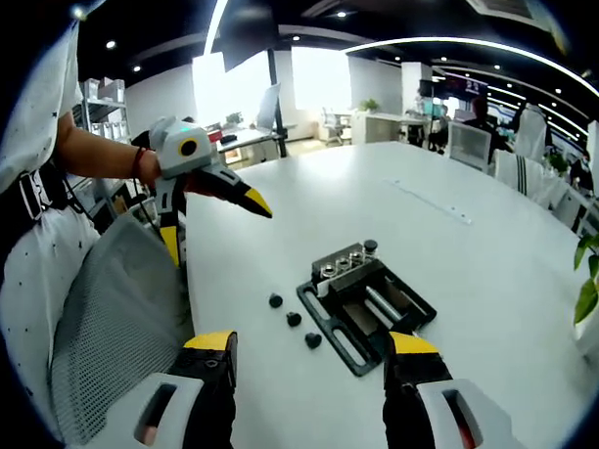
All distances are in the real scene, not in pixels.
Question: distance pixel (238, 253) and pixel (461, 179)
No need to be exact.
Answer: 80 centimeters

Question: Pixel (301, 108) is it farther from camera than pixel (328, 333)? Yes or no?
Answer: yes

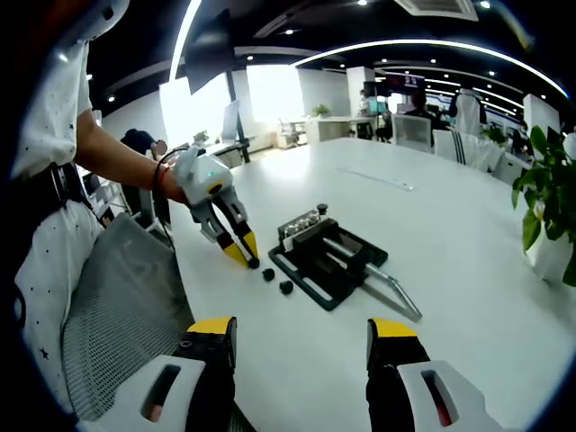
Question: distance pixel (374, 272) and pixel (149, 124)
No need to be exact.
Answer: 487 centimeters

Question: Pixel (216, 135) is it farther from camera than pixel (436, 344)? Yes or no?
Answer: yes

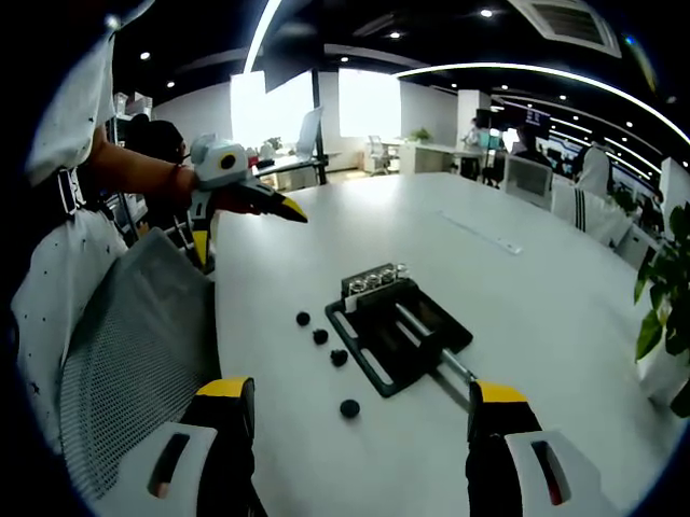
Question: distance pixel (326, 112) and pixel (423, 215)
No need to be exact.
Answer: 440 centimeters

Question: Pixel (423, 215) is it farther from camera than pixel (326, 112)? Yes or no?
Answer: no

